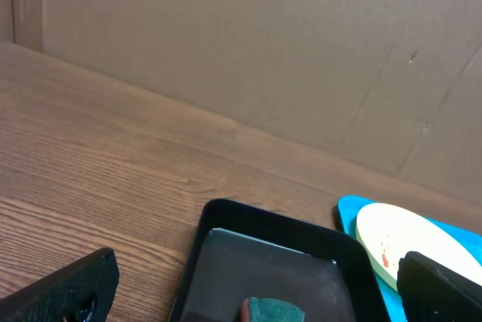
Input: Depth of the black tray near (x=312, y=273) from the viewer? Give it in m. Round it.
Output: 0.33
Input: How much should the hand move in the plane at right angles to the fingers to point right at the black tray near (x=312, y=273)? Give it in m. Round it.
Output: right by 0.06, down by 0.18
